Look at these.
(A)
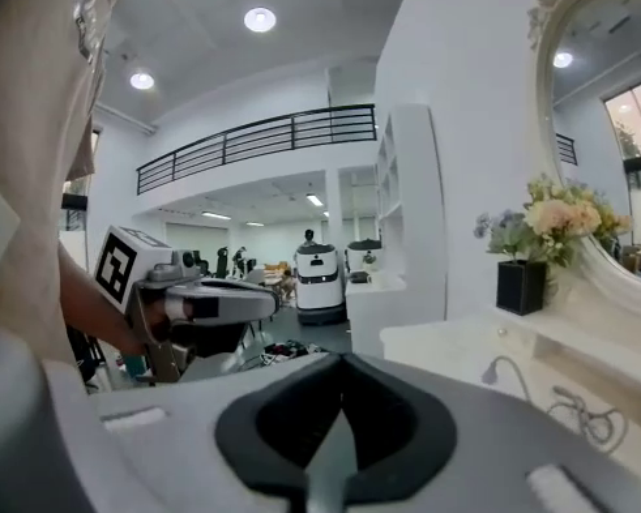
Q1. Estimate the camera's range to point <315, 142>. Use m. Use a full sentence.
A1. The estimated depth of point <315, 142> from the camera is 3.42m.

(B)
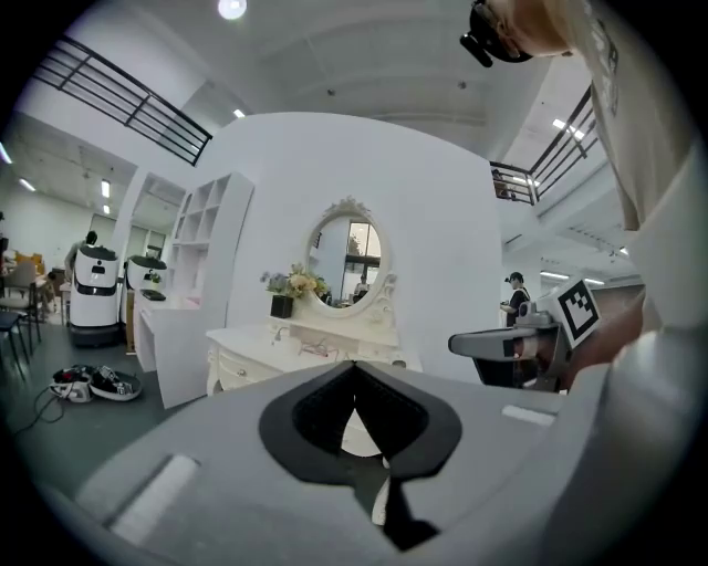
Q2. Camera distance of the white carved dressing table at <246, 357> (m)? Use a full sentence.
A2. The estimated depth of the white carved dressing table at <246, 357> from the camera is 0.57m.

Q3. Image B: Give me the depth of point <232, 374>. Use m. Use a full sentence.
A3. Point <232, 374> sits 0.59m from the camera.

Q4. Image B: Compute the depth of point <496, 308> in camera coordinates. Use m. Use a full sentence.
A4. Measured from the camera, point <496, 308> is 0.76m away.

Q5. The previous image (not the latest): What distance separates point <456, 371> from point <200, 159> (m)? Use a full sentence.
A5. The distance of point <456, 371> from point <200, 159> is about 5.24m.

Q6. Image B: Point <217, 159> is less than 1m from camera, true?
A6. nope

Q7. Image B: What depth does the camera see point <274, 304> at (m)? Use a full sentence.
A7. The distance from the camera to point <274, 304> is 0.91m.

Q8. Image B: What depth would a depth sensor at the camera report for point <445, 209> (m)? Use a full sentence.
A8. The range from the camera to point <445, 209> is 0.89m.

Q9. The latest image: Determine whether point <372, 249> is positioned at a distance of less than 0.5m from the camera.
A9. nope

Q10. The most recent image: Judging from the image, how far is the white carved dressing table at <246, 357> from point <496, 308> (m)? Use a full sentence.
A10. distance from the white carved dressing table at <246, 357> to point <496, 308> is roughly 1.25m

